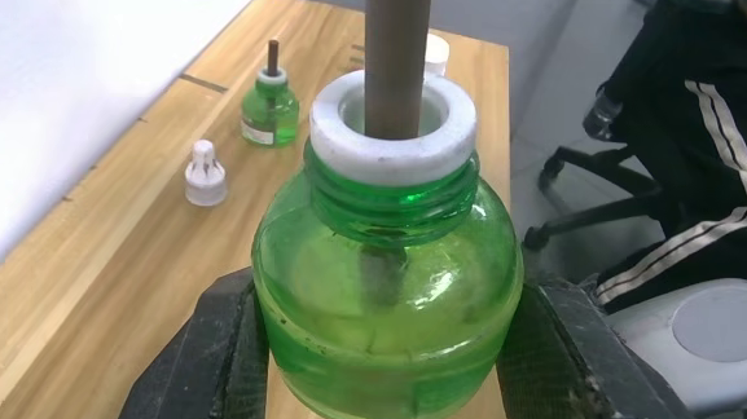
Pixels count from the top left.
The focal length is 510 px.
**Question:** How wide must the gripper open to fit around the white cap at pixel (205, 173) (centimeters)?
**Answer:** Roughly 2.5 centimeters

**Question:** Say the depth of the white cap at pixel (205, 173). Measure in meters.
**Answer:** Roughly 0.326 meters

